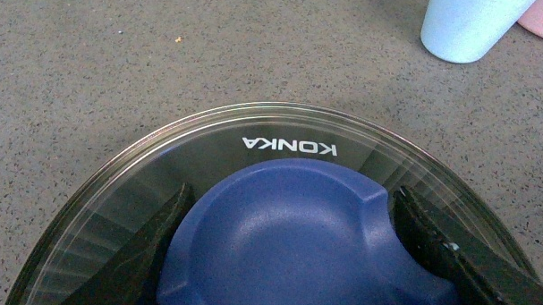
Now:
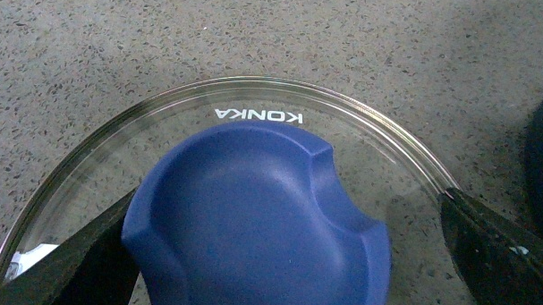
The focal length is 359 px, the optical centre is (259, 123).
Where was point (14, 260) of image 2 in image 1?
out of view
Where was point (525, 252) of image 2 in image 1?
on the gripper
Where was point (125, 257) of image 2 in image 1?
on the gripper
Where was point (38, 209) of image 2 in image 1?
moved
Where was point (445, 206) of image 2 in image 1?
on the gripper
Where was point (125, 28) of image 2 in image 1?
out of view
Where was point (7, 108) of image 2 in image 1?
out of view
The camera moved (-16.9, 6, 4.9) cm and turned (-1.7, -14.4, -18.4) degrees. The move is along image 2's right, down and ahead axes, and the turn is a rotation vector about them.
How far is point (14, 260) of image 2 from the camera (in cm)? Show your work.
In image 1: out of view, so can't triangulate
Depth by eye ≈ 11.8 cm
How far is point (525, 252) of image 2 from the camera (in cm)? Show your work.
In image 1: it moves with the camera, so can't triangulate
Depth by eye ≈ 7.1 cm
